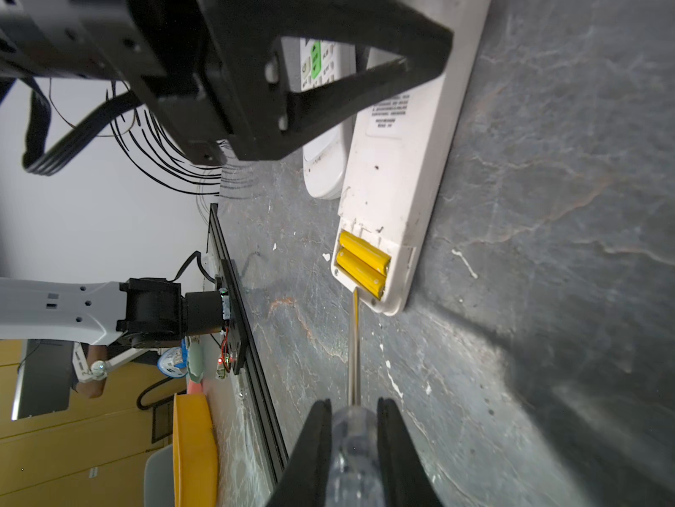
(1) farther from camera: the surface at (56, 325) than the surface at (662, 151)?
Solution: Yes.
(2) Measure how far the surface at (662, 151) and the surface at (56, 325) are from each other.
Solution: They're about 0.462m apart.
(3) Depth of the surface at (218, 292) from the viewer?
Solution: Depth: 0.463m.
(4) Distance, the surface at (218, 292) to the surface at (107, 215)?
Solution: Approximately 0.359m.
